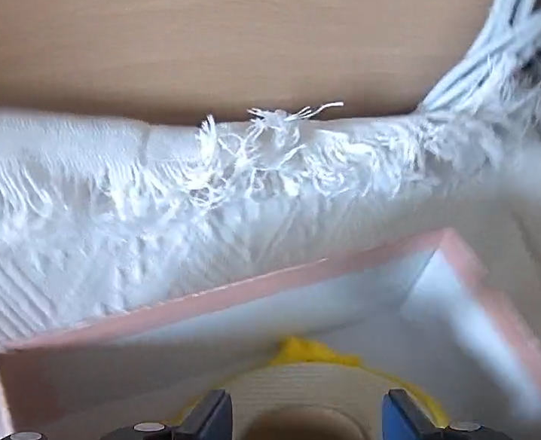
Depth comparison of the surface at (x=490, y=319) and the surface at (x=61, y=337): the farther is the surface at (x=490, y=319).
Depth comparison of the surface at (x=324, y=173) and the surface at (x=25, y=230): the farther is the surface at (x=324, y=173).
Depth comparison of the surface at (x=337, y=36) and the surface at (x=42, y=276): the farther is the surface at (x=337, y=36).
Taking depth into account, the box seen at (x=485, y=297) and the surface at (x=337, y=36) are sixteen centimetres apart.
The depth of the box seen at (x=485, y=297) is twenty-three centimetres.
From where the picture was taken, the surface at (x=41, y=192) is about twenty-two centimetres away.
